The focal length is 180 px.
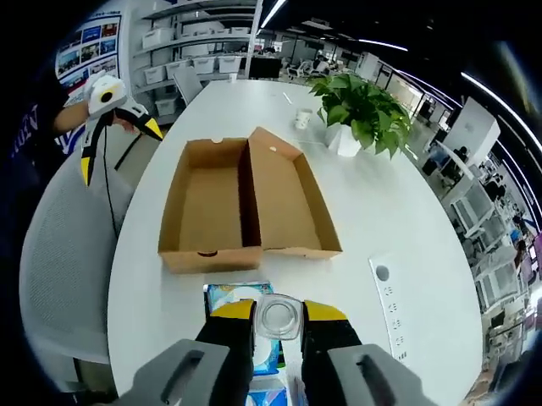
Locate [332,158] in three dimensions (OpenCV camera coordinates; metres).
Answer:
(0.183, -0.204, 0.574)

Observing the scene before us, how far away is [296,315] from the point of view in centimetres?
9.5

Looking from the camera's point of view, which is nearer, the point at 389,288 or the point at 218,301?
the point at 218,301

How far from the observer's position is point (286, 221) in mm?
325

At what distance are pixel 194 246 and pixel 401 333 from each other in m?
0.48

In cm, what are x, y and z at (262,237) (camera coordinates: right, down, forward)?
(-2.3, 2.8, 25.4)

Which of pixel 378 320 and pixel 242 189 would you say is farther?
pixel 242 189

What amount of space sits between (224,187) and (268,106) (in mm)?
625

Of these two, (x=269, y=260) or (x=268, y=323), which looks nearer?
(x=268, y=323)

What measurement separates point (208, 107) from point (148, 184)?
21.53 inches

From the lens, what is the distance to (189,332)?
0.22m

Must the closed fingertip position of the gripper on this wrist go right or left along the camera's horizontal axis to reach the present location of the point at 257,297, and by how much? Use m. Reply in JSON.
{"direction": "left", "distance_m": 0.040}

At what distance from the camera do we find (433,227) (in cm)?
49.4

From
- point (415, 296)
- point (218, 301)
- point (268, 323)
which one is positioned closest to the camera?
point (268, 323)

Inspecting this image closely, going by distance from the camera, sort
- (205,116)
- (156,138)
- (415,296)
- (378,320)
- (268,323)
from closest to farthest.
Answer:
(268,323), (156,138), (378,320), (415,296), (205,116)

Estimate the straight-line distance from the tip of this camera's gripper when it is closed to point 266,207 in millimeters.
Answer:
187

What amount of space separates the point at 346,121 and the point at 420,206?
0.44 m

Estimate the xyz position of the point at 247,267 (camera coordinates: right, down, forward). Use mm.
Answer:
(-54, 86, 295)

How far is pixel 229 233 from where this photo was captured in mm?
342

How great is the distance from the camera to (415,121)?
146.74 inches

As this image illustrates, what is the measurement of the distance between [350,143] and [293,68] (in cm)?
484.8

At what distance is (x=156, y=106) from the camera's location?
1836 millimetres

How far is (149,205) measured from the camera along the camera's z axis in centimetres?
34.4

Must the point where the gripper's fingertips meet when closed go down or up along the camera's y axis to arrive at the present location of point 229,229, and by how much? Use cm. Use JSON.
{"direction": "up", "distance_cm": 3.2}

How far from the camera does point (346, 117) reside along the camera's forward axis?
45.2 centimetres

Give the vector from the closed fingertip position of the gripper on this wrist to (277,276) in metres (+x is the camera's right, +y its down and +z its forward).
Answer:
(-0.015, 0.051, 0.186)

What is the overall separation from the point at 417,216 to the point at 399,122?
33.3cm
